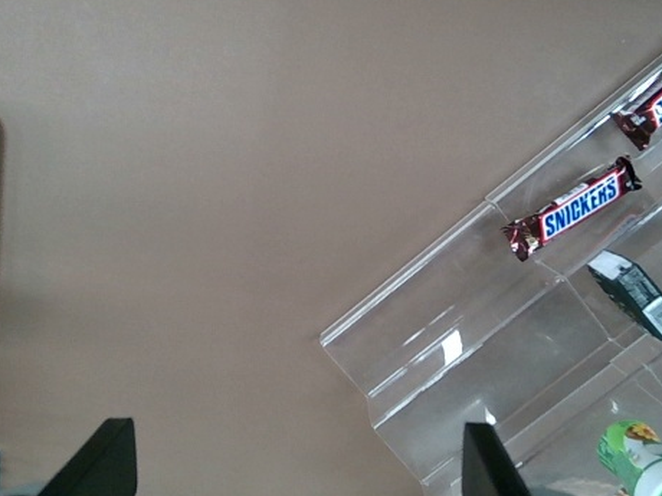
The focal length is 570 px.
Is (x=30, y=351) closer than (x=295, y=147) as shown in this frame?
No

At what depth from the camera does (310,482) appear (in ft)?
2.139

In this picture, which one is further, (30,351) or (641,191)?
(30,351)

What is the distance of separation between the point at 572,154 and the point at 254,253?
13.67 inches

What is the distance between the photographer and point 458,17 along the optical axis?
0.565 m

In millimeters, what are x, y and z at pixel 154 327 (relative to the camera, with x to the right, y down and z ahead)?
(-191, 86, 629)

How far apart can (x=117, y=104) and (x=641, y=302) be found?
52.4 centimetres

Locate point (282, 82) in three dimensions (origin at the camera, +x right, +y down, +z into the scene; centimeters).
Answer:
(-4.9, -17.0, 58.1)

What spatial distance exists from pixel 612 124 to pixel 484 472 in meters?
0.541

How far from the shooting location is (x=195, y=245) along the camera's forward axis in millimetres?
613

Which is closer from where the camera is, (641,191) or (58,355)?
(641,191)

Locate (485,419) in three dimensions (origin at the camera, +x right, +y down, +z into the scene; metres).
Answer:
(0.166, 0.184, 0.616)

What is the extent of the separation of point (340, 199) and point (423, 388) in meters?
0.217

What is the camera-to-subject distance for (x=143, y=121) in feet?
1.951

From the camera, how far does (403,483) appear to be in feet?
2.134

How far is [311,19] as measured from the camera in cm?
56.9

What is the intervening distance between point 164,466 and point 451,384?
0.331 m

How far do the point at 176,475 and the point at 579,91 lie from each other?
60.1cm

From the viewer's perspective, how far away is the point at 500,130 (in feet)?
1.919

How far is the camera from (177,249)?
61.5 cm

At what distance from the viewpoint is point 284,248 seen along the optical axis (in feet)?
2.004
